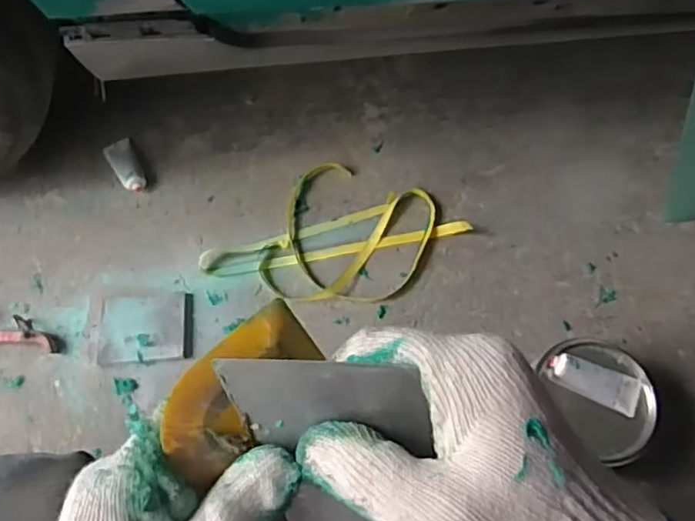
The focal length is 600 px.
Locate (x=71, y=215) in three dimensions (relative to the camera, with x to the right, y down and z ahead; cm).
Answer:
(-42.4, -7.0, 91.3)

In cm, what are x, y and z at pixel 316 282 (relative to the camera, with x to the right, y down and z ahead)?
(-4.5, 3.0, 86.9)

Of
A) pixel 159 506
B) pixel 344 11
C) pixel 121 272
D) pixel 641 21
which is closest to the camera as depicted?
pixel 159 506

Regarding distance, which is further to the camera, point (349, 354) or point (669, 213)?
point (669, 213)

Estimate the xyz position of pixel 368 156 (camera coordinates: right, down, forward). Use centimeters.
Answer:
(3.3, -16.6, 95.2)

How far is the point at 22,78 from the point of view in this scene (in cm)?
70.7

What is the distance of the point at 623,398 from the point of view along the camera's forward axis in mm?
726

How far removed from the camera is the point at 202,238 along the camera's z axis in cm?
89.8

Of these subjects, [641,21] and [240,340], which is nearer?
[240,340]

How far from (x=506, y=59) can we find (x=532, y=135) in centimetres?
13.0

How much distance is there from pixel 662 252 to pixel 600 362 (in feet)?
0.825

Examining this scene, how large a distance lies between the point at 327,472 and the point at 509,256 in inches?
28.06

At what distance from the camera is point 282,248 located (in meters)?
0.880

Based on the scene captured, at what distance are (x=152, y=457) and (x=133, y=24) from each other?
56.2 centimetres

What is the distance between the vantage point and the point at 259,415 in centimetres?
22.9

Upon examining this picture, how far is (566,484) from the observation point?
198 millimetres

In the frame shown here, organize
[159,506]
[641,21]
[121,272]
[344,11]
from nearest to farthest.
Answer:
[159,506] → [344,11] → [641,21] → [121,272]

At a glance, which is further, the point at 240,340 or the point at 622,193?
the point at 622,193

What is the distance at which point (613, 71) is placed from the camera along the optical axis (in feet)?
3.084

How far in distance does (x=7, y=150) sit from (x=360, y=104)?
21.03 inches

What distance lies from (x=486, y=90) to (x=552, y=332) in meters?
0.414

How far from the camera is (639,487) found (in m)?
0.781

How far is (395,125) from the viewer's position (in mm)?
973
